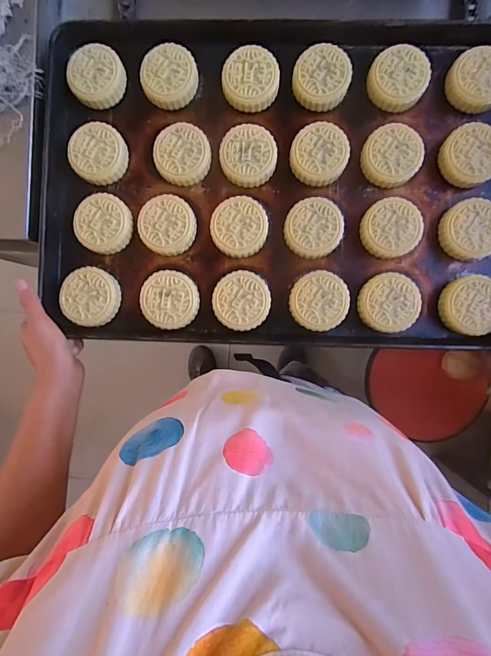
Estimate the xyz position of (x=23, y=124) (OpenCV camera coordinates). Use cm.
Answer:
(-28.0, -25.6, 47.3)

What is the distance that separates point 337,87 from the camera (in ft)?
1.511

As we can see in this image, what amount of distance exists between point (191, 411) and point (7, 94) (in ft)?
1.523

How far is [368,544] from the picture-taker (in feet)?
0.689

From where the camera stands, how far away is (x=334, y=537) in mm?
216

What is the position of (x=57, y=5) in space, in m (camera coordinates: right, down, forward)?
(-0.259, -0.444, 0.517)

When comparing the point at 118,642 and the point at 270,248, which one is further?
the point at 270,248

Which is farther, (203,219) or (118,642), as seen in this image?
(203,219)

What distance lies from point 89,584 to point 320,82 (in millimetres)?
535

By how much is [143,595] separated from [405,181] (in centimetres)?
48.5

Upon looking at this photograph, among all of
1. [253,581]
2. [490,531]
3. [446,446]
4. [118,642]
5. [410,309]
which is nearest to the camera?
[118,642]

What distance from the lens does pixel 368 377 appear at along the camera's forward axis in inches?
35.82

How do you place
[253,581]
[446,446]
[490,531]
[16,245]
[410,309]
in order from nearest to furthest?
[253,581] < [490,531] < [410,309] < [16,245] < [446,446]

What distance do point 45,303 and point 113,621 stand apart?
1.268 feet

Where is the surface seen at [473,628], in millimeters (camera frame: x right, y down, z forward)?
(105, 139, 173)

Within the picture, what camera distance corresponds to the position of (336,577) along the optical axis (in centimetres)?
19.9

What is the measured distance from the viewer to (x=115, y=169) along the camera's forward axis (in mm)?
474

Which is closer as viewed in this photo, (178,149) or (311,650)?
(311,650)

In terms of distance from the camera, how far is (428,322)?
474mm

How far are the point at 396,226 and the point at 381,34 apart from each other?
0.235 metres

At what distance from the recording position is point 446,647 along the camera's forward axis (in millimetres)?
168

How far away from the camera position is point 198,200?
1.584 feet

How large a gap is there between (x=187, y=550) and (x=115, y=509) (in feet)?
0.171
